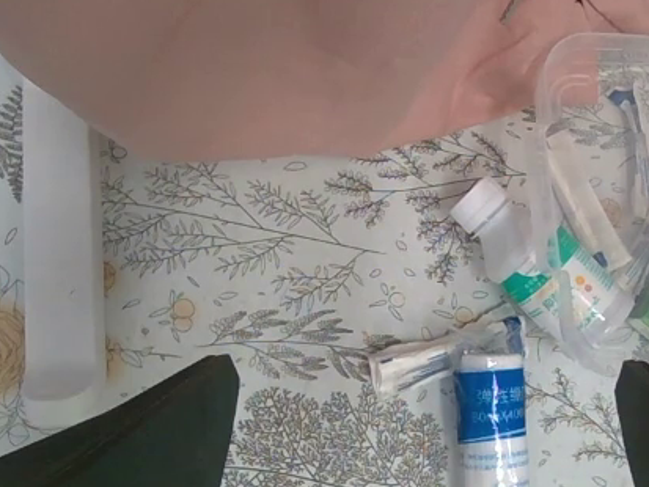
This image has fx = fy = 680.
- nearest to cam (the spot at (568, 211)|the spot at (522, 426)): spot at (522, 426)
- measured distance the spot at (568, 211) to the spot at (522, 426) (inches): 4.9
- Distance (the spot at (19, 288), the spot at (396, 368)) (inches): 7.2
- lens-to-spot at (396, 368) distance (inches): 12.9
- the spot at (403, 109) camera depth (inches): 12.3
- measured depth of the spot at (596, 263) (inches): 12.7
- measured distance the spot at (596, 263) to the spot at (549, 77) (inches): 3.8
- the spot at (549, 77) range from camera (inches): 13.1
